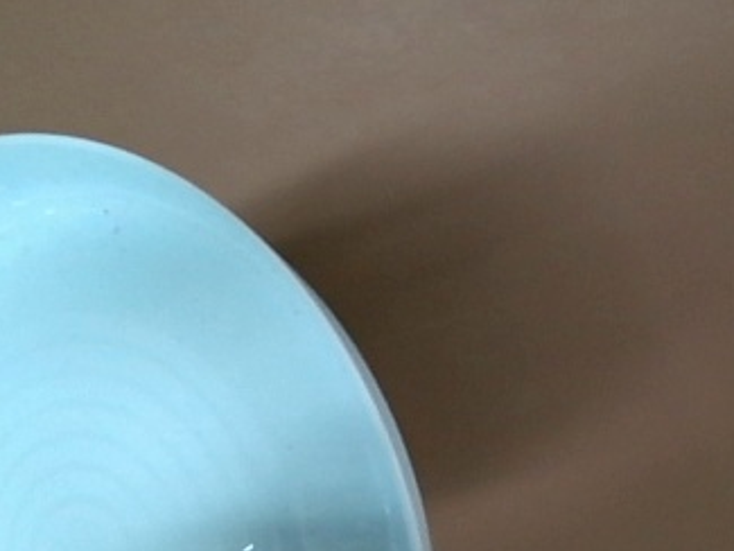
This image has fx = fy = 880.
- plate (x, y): 62,488
